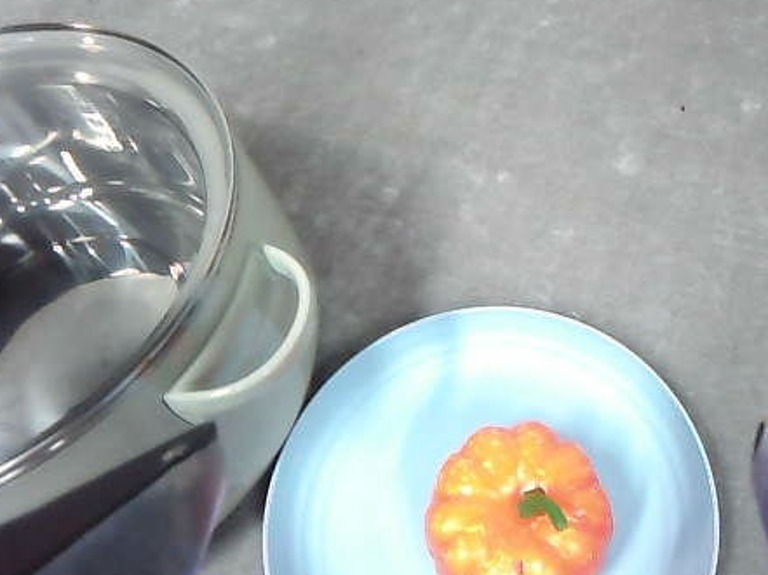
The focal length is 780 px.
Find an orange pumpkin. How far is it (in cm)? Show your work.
Position in the image: (519, 521)
Edges: (427, 531), (610, 511)
Span in pixels = sqrt((610 - 427)^2 + (531 - 511)^2) = 184 px
Real span: about 7.4 cm
Distance = focal length * real span / span in pixels = 780 * 7.4 / 184 = 31.4 cm
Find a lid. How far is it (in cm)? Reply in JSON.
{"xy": [75, 155], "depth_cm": 38.1}
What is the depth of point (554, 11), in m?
0.550
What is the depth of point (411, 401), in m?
0.397
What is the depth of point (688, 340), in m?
0.407
